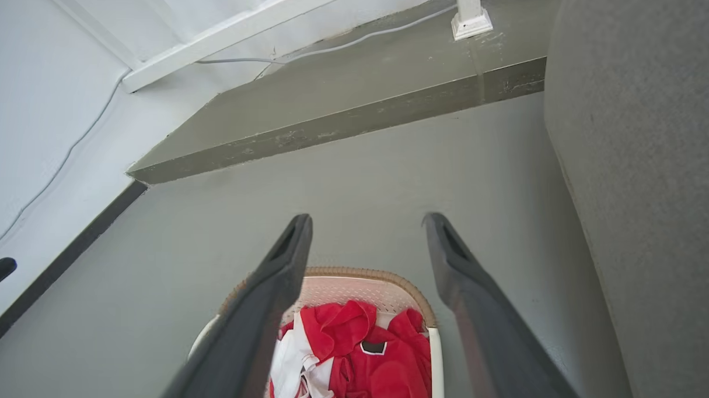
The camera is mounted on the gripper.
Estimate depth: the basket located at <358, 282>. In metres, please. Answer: 0.344 m
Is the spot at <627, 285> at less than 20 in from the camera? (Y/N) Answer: Y
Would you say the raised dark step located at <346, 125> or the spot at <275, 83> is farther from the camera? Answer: The spot at <275, 83>
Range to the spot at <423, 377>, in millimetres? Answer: 316 mm
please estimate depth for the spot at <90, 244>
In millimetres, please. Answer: 889 mm
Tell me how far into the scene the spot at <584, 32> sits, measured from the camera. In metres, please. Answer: 0.229 m
